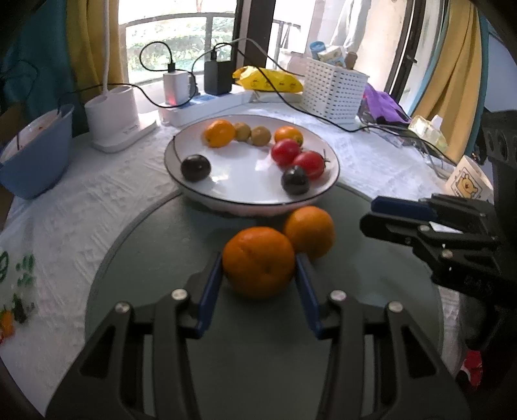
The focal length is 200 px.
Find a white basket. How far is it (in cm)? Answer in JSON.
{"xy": [332, 91], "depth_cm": 28.3}
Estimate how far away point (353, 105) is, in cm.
31.9
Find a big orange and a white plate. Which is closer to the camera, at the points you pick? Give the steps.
Big orange: at (259, 256), depth ~ 10.3 cm
White plate: at (243, 184), depth ~ 18.8 cm
Depths: 10.3 < 18.8
Answer: big orange
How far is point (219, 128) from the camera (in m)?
0.21
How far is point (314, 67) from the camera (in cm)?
28.9
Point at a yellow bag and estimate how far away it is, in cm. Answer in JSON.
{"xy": [250, 78], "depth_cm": 33.0}
